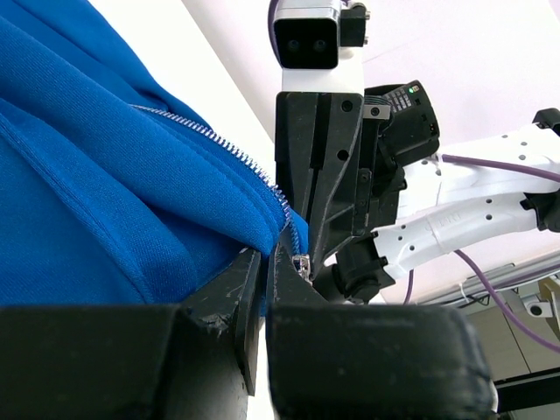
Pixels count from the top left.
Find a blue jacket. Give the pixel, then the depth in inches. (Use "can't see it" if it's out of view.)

column 88, row 174, 5.4 inches

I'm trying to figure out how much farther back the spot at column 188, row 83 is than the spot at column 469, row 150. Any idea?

9.1 inches

